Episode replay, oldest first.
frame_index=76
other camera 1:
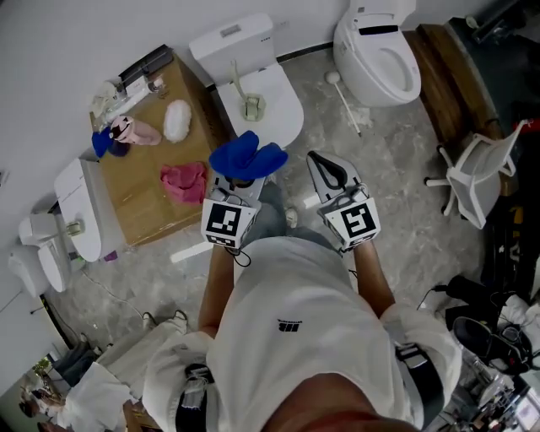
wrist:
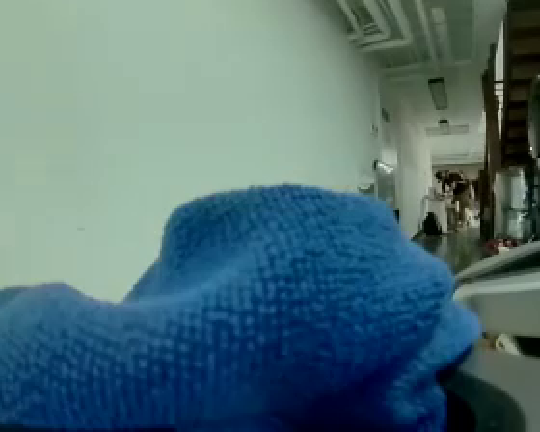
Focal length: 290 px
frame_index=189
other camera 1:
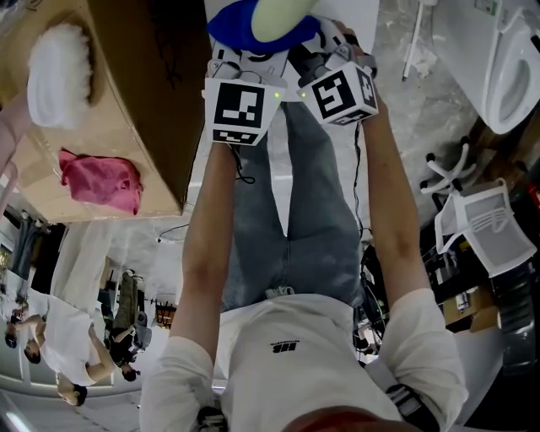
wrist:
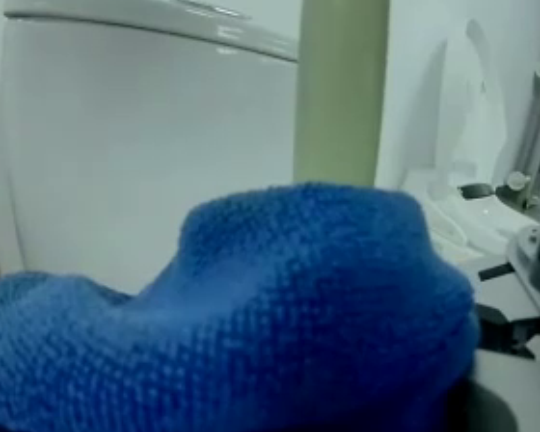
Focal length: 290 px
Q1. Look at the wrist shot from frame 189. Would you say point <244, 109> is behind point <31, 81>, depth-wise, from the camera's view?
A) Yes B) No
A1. A) Yes

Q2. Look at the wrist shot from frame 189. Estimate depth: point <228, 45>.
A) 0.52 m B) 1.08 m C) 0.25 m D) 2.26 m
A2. C) 0.25 m

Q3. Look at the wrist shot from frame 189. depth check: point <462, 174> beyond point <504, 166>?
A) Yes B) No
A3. B) No

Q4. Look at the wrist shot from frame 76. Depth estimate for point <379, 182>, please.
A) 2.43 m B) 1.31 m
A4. A) 2.43 m

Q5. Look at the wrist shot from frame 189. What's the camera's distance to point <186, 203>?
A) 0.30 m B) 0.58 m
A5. A) 0.30 m

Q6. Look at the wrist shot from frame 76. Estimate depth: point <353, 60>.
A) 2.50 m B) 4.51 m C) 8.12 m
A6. A) 2.50 m

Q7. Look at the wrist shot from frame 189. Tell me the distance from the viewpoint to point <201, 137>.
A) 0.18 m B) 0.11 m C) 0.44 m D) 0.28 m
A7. D) 0.28 m

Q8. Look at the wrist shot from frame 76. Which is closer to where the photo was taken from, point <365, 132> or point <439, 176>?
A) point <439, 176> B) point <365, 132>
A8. B) point <365, 132>

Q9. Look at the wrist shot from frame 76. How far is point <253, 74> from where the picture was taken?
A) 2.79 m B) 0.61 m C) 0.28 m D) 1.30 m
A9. D) 1.30 m

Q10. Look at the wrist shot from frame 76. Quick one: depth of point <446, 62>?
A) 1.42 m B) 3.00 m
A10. B) 3.00 m

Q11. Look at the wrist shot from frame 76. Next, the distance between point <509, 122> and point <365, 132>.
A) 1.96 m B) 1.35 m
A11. A) 1.96 m

